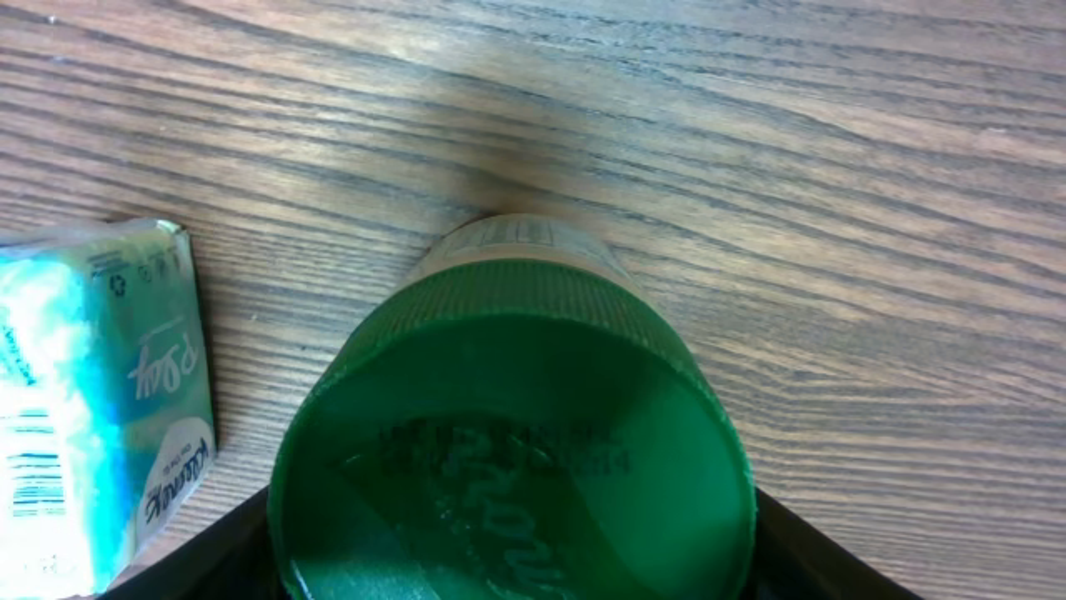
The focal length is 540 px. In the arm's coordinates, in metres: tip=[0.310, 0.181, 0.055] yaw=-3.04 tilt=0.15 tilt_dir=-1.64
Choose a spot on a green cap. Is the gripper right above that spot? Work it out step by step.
Green cap: at (512, 465)
Where the gripper would land: (527, 495)
Error right in the image ≈ -0.002 m
Error up in the image ≈ 0.020 m
Image right, in the arm's axes = (cos(yaw), sin(yaw)) = (cos(-3.04), sin(-3.04)) = (-0.995, -0.101)
Image up, in the arm's axes = (-sin(yaw), cos(yaw)) = (0.101, -0.995)
Move = error right × image right + error up × image up = -0.002 × (-0.995, -0.101) + 0.020 × (0.101, -0.995) = (0.004, -0.020) m
Goal = tip + move = (0.310, 0.181) + (0.004, -0.020) = (0.314, 0.161) m
Distance to move = √(0.004² + (-0.020)²) = 0.02040 m
Lined up (within 0.02 m)? 0.02040 ≥ 0.02, so no
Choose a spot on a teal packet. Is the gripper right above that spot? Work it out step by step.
Teal packet: at (105, 394)
Where the gripper would land: (527, 495)
Error right in the image ≈ -0.086 m
Error up in the image ≈ 0.010 m
Image right, in the arm's axes = (cos(yaw), sin(yaw)) = (cos(-3.04), sin(-3.04)) = (-0.995, -0.101)
Image up, in the arm's axes = (-sin(yaw), cos(yaw)) = (0.101, -0.995)
Move = error right × image right + error up × image up = -0.086 × (-0.995, -0.101) + 0.010 × (0.101, -0.995) = (0.087, -0.001) m
Goal = tip + move = (0.310, 0.181) + (0.087, -0.001) = (0.397, 0.180) m
Distance to move = √(0.087² + (-0.001)²) = 0.087 m
Lined up (within 0.02 m)? 0.087 ≥ 0.02, so no
